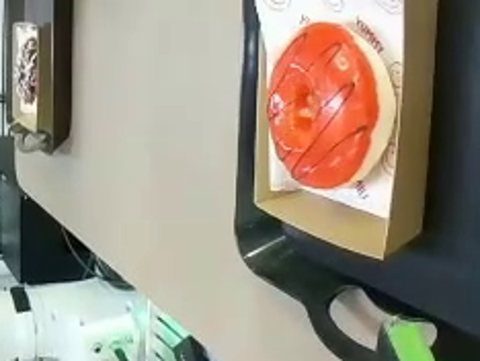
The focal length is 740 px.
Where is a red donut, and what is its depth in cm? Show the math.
Position in the image: (329, 89)
Opposite edges: (331, 23), (331, 187)
Size in the image = 187 − 23 = 164 px
Real size ≈ 9.1 cm
Distance from the camera = focal length × real size / size in the image = 740 × 9.1 / 164 = 41.1 cm
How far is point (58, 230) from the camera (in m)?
1.929
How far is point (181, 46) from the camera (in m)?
0.653
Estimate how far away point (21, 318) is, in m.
1.088
